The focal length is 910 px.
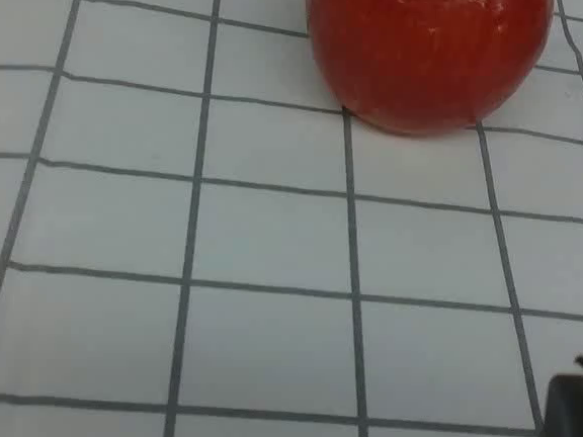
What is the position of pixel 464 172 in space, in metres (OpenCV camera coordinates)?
(0.055, -0.015, 0.291)

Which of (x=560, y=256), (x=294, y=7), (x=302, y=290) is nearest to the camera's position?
(x=302, y=290)

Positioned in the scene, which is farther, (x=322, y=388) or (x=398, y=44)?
(x=398, y=44)

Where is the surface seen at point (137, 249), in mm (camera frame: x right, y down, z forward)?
(-41, 8, 247)

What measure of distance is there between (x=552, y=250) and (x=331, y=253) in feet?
0.23

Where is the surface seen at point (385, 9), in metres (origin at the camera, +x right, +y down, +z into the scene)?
(0.026, -0.058, 0.252)

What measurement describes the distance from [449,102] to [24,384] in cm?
14.1

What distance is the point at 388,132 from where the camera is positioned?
0.975 feet

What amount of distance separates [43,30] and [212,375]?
0.14 meters

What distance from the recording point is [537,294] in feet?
0.85

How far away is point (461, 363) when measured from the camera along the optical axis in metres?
0.24

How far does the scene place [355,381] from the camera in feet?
0.76

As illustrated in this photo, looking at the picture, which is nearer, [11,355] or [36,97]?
[11,355]

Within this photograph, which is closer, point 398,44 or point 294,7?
point 398,44

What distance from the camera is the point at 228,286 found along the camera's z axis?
0.800 ft

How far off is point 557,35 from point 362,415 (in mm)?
200

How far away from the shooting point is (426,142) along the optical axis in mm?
297

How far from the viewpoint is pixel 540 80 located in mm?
334

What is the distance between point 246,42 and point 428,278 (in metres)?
0.11

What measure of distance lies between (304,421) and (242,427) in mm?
15

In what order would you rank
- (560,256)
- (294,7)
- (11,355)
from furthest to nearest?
(294,7)
(560,256)
(11,355)

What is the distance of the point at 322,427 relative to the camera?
220 mm

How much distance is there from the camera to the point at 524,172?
11.67 inches
